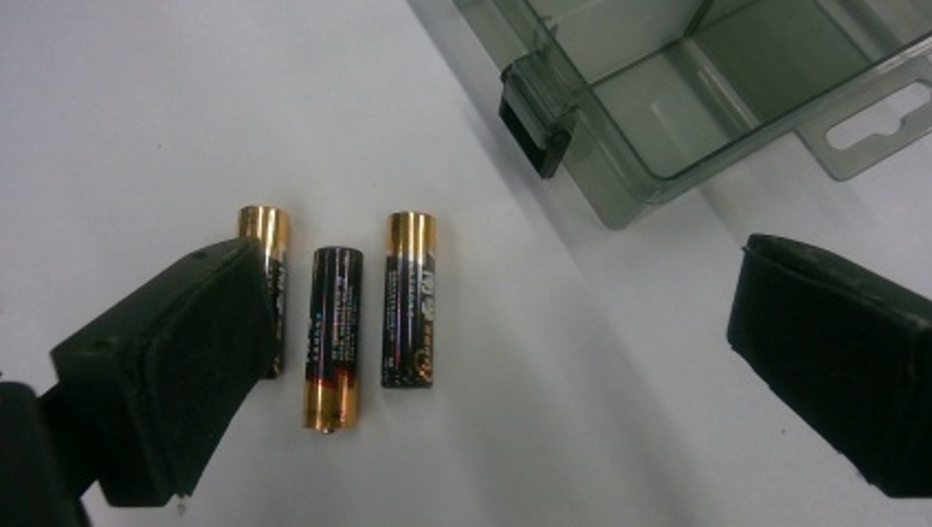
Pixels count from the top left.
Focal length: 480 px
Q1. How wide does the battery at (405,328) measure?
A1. roughly 1.3 centimeters

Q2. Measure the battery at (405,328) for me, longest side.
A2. roughly 4.9 centimeters

